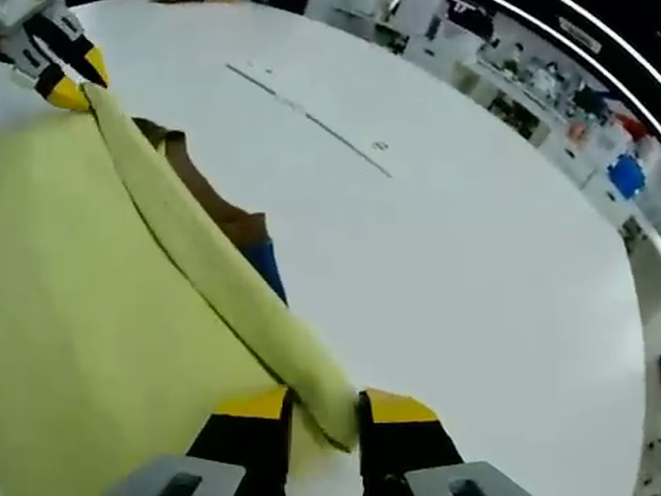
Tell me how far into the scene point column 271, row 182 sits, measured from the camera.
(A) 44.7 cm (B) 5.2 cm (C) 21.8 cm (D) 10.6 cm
(C) 21.8 cm
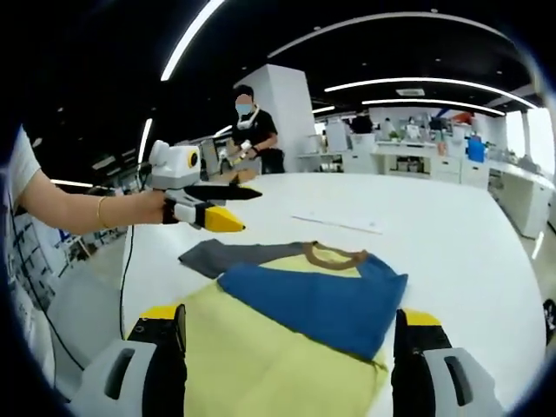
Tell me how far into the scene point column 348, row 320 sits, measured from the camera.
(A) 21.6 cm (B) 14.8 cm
(A) 21.6 cm
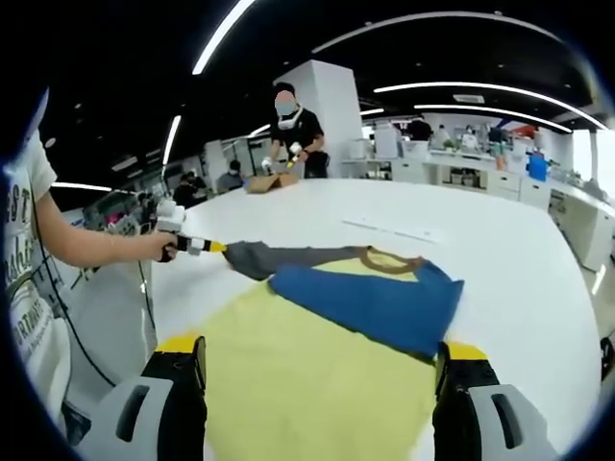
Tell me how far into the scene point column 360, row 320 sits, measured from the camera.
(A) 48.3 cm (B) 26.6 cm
(B) 26.6 cm
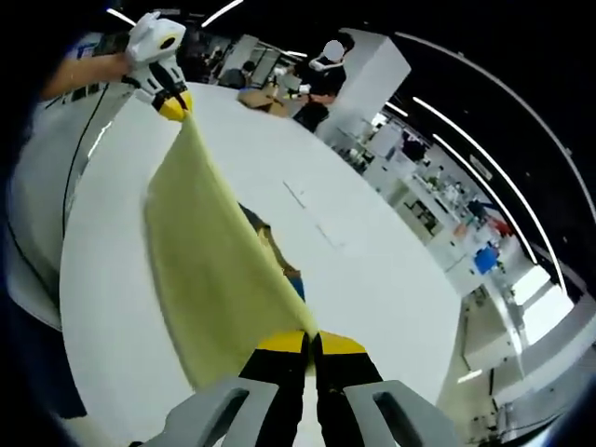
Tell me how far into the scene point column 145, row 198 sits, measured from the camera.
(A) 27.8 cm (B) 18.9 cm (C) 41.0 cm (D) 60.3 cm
(A) 27.8 cm
